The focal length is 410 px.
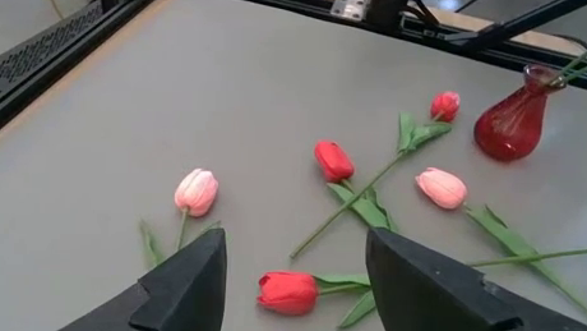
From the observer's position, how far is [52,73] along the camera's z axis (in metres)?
0.474

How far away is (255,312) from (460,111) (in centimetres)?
38.4

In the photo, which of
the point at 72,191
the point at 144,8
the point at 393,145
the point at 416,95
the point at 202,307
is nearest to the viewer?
the point at 202,307

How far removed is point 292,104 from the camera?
1.684 ft

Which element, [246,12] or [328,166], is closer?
[328,166]

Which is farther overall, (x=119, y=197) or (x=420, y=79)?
(x=420, y=79)

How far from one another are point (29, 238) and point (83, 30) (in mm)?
326

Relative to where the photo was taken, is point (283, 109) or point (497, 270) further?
point (283, 109)

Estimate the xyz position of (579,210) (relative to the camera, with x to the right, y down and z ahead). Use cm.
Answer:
(30.1, 4.8, 46.0)

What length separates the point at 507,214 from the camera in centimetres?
43.9

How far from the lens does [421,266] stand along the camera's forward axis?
82 millimetres

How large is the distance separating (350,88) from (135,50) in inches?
11.44

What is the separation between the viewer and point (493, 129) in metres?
0.489

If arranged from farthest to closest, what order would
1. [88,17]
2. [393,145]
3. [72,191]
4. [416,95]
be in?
[88,17] → [416,95] → [393,145] → [72,191]

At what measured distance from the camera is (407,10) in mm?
671

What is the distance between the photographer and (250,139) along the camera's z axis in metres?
0.456

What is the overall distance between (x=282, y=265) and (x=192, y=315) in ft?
0.941

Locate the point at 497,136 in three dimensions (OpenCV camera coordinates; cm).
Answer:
(22.8, -3.2, 48.7)

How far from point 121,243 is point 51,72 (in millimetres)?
260

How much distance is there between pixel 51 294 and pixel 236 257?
0.486 feet

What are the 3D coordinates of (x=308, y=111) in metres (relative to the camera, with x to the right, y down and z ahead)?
(0.016, -0.064, 0.506)

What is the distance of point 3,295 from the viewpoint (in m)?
0.291

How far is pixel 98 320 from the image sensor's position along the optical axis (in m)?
0.058
